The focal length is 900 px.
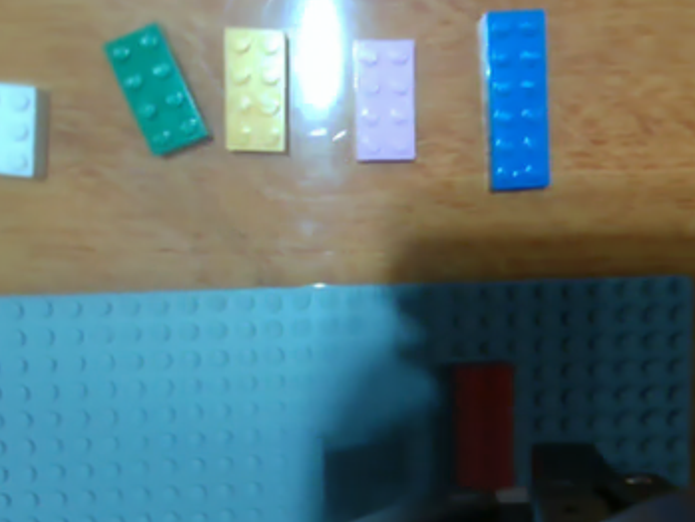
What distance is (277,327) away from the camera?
26.3 cm

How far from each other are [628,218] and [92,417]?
16.7 centimetres

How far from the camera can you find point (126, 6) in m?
0.25

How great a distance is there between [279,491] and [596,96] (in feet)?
0.49

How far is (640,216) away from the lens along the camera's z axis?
260 millimetres

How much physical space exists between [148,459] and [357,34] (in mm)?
137

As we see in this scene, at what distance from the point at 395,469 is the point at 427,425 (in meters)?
0.02

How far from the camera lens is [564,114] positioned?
10.09 inches

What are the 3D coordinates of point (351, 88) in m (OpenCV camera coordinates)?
(0.001, -0.049, 0.256)

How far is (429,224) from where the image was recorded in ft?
0.86

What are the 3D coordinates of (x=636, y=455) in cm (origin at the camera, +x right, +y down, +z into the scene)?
(8.7, 5.9, 26.7)

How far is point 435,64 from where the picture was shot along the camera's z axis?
0.26 metres

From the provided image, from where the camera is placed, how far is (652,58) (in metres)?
0.25

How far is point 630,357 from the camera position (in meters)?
0.26

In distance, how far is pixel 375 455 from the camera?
0.878 feet

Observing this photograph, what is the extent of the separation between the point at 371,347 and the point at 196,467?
6.2cm

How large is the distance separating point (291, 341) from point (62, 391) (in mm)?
67

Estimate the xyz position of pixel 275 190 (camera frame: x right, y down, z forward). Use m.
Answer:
(-0.020, -0.020, 0.260)
